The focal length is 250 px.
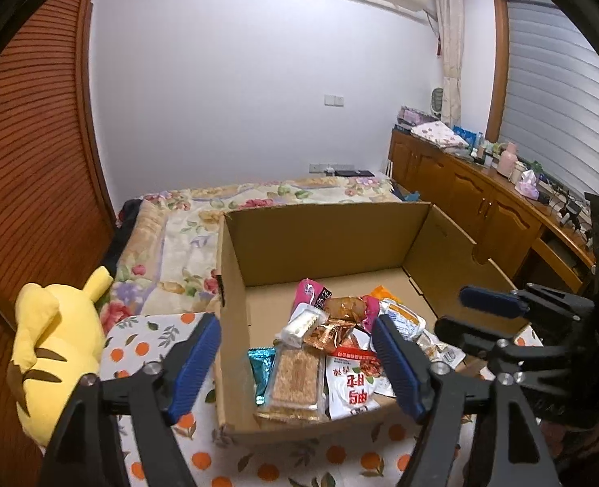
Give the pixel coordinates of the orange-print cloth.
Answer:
(299, 468)

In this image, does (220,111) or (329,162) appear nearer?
(220,111)

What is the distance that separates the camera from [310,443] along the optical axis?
18.4cm

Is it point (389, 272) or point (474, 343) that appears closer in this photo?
point (474, 343)

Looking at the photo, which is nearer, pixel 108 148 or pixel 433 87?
pixel 108 148

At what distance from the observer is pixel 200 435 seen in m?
0.179

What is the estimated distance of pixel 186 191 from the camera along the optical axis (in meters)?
1.142

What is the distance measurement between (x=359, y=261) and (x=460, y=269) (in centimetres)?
15.3

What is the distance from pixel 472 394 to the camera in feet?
0.180

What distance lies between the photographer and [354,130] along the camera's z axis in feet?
6.331

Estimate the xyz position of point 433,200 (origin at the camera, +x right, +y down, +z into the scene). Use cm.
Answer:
(99.8, -32.9, 165.3)

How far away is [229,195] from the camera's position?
46.27 inches

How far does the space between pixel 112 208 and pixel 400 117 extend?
260.9 centimetres

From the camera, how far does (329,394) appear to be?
0.214 metres

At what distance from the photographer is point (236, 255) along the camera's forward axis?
31.5cm

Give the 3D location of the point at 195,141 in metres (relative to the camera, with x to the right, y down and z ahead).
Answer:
(-0.786, -0.784, 1.666)

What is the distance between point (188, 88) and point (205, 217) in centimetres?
114.5

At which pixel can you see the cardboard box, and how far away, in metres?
(323,242), 0.336 metres

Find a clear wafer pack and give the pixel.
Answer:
[303,322]

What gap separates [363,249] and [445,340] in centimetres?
23.5
